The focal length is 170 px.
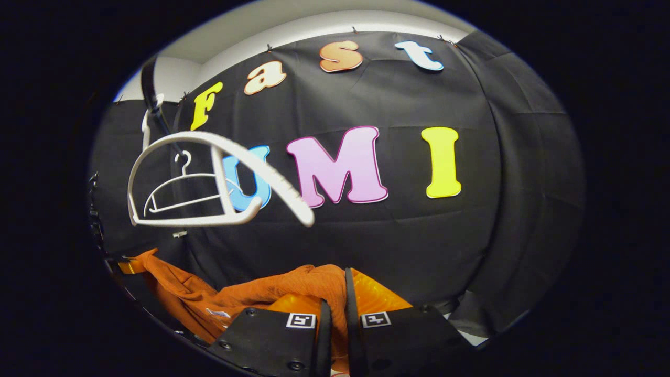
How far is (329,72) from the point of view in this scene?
564 mm

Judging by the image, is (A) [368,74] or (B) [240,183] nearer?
(A) [368,74]

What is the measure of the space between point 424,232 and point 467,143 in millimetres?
443

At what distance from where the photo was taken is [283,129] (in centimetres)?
62.6

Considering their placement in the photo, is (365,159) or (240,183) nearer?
(365,159)

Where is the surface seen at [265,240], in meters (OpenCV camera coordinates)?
(-0.331, 0.278, 0.712)

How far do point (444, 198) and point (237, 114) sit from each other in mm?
1010

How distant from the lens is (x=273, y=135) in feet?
2.087

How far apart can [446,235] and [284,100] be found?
93.6 centimetres

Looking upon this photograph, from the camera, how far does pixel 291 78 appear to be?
1.938ft

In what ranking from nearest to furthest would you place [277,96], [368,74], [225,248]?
[368,74] → [277,96] → [225,248]

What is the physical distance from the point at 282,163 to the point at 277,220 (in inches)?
10.82

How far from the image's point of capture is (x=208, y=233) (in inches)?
29.94

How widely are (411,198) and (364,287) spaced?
0.531 meters

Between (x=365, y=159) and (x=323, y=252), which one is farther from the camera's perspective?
(x=323, y=252)

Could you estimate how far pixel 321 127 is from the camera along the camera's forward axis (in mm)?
597

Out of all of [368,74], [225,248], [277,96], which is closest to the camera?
[368,74]

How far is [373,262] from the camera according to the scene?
62.4 cm

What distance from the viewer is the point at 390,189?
569mm

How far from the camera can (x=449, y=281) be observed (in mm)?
577

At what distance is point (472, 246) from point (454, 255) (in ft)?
0.355

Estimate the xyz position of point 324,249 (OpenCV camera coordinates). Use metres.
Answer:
(-0.043, 0.292, 0.660)

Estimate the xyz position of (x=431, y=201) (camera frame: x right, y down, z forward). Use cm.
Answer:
(35.5, 5.3, 54.4)
